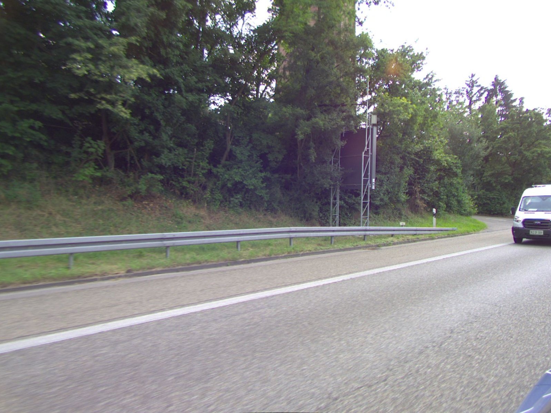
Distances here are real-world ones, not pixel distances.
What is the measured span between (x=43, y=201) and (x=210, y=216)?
5212 millimetres

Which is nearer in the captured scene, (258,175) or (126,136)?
(126,136)

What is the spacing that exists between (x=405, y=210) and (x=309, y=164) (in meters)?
8.04

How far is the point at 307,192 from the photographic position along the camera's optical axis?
16.1 m

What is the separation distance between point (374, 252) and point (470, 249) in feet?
11.7

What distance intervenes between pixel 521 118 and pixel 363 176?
31.2m

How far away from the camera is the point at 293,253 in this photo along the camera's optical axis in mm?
10319

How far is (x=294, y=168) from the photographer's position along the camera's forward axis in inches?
778

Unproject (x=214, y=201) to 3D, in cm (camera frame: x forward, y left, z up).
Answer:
(1380, 245, 18)

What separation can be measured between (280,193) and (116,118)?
7.34 meters

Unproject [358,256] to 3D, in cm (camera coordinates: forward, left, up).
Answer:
(1001, -244, -142)

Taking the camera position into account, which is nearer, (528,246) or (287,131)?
(528,246)

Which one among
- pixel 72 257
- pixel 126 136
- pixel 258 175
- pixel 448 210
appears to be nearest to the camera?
pixel 72 257

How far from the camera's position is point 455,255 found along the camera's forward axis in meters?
10.3

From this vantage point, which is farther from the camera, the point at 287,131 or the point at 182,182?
the point at 287,131

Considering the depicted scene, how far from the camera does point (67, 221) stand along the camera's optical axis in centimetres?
987

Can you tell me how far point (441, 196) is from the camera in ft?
78.8

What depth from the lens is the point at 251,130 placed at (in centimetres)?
1520

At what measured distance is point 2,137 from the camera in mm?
10341

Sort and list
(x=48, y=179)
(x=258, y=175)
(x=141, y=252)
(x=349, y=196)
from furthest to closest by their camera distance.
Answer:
(x=349, y=196)
(x=258, y=175)
(x=48, y=179)
(x=141, y=252)

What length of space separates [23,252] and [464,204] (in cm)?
2712

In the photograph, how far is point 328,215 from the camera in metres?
16.8

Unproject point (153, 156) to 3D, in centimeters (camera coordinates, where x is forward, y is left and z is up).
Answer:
(1254, 445, 176)
